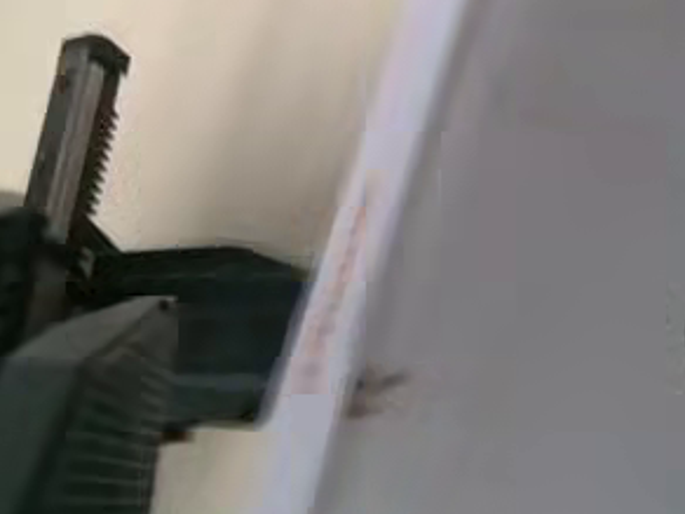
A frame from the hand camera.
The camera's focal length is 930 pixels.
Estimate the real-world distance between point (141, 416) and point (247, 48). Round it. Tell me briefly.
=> roughly 26 cm
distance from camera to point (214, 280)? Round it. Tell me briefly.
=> Looks like 17 cm.
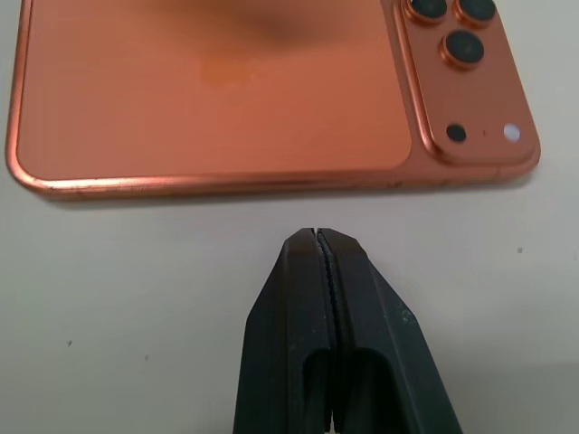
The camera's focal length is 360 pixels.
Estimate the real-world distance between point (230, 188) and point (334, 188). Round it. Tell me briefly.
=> roughly 3 cm
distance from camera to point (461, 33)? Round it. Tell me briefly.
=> Looks like 13 cm.
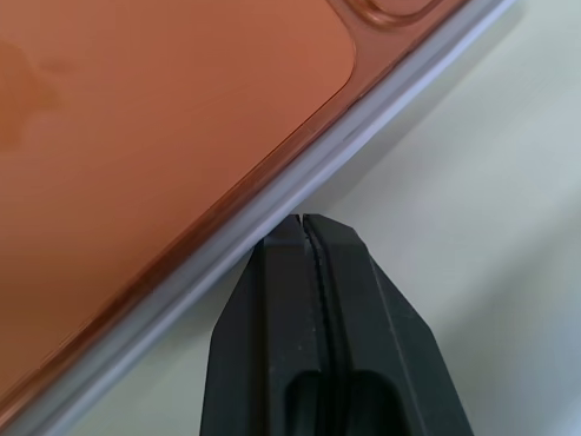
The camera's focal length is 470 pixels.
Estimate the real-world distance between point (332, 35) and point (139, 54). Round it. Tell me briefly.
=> roughly 4 cm
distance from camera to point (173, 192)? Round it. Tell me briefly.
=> Looks like 8 cm.
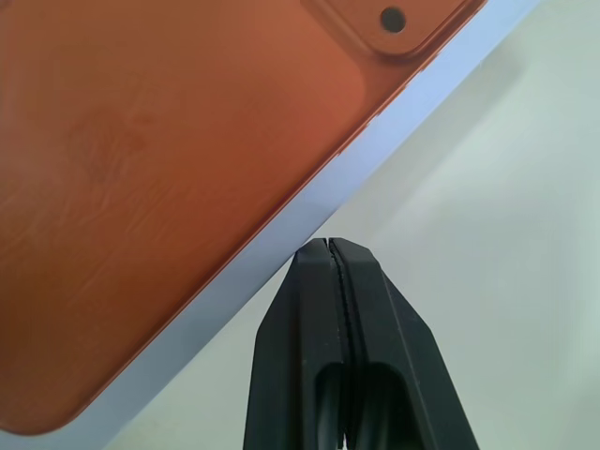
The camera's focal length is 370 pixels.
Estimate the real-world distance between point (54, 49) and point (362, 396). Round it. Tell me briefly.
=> roughly 11 cm
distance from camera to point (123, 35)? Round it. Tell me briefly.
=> Looks like 9 cm.
